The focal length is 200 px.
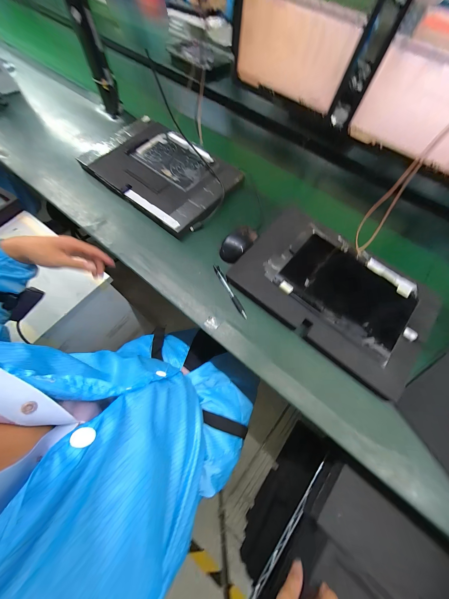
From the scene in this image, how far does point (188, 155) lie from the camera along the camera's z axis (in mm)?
527

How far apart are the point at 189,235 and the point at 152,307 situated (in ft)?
1.996

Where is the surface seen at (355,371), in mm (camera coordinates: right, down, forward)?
(240, 132, 361)

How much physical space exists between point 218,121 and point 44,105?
1.942ft

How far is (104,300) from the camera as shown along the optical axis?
2.044 feet

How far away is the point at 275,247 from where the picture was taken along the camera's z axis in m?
0.457

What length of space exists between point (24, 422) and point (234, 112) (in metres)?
0.950

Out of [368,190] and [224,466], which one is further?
[368,190]

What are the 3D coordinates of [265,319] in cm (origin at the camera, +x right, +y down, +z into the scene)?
(8.6, 4.1, 40.9)

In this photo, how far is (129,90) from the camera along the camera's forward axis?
2.620 feet

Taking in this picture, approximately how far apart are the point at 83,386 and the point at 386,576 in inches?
22.64

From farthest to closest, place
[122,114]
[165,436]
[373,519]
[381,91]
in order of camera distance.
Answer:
[122,114], [381,91], [373,519], [165,436]

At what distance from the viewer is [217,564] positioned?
0.741 metres

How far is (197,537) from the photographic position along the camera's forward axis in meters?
0.796

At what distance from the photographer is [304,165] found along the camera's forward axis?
68.4 centimetres

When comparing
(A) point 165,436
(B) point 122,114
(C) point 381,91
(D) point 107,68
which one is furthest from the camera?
(B) point 122,114

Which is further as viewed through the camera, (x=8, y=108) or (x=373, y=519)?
(x=8, y=108)

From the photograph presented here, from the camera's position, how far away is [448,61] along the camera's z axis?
1.327ft

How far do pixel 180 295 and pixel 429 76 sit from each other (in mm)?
718

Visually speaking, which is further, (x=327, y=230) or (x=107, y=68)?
(x=107, y=68)

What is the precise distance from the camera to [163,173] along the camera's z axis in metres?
0.508

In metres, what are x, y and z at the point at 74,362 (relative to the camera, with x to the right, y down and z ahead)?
(-0.219, 0.093, 0.289)

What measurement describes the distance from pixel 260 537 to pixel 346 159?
4.118ft
